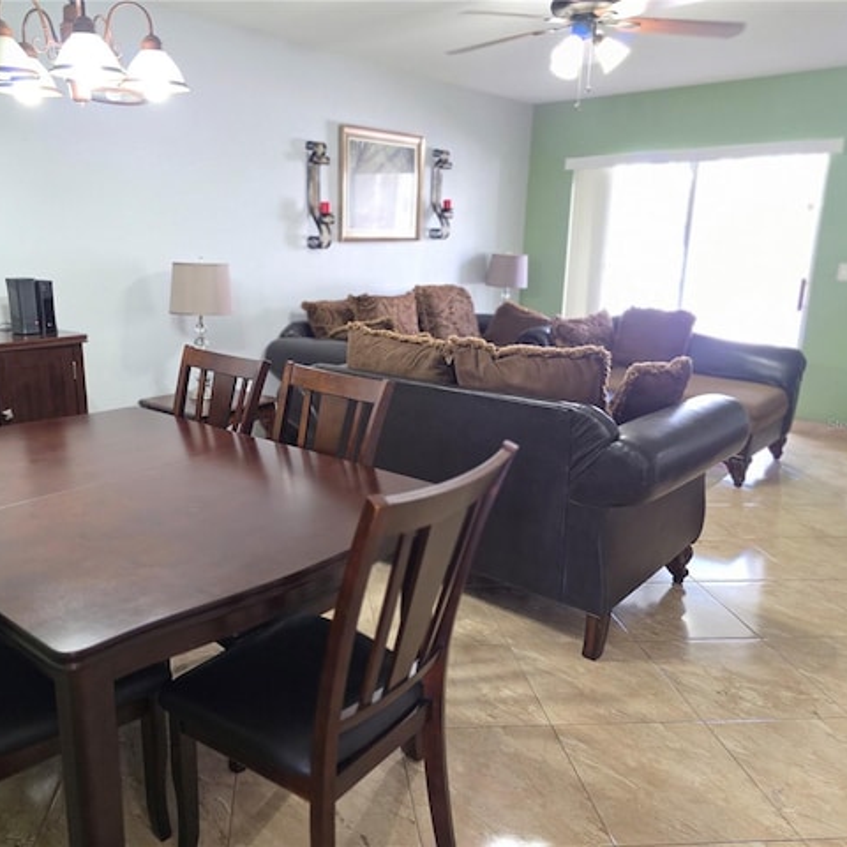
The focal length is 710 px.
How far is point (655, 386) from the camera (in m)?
2.490
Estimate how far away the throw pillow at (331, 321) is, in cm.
452.3
